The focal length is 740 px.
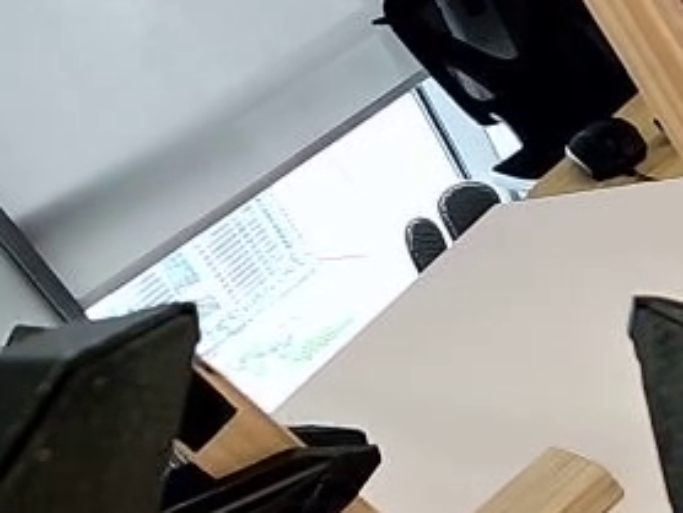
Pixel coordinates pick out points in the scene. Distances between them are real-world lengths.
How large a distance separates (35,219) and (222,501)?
1.27 m

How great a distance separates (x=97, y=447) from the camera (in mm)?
76

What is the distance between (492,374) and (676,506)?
0.39 m

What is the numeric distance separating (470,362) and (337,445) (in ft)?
0.91

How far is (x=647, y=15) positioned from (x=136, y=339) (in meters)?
0.24

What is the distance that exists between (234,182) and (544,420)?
1242 mm

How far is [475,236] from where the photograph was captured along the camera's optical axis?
0.69 metres

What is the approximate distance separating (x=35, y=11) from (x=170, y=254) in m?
0.49

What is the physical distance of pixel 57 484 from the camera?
0.07m

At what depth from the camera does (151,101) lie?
1.48m

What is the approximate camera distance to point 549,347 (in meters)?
0.45

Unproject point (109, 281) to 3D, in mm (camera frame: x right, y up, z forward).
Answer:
(-428, -47, 1435)

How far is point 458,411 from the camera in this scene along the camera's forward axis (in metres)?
0.45

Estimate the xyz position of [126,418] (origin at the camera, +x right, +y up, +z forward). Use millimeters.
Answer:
(-23, -17, 82)

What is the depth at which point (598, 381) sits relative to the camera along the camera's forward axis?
39.3 centimetres

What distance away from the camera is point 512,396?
0.43m

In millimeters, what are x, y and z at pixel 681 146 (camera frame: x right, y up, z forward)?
(125, 41, 265)

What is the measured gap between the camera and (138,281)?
1520 millimetres
